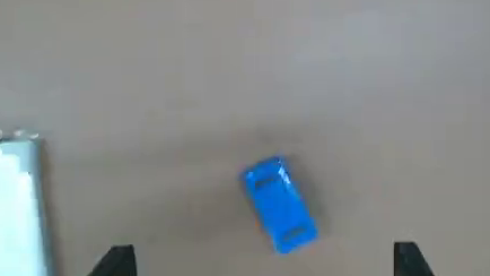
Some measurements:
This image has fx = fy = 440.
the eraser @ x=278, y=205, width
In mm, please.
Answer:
Around 58 millimeters, I'd say.
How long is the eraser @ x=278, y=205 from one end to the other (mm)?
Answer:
Best guess, 111 millimeters.
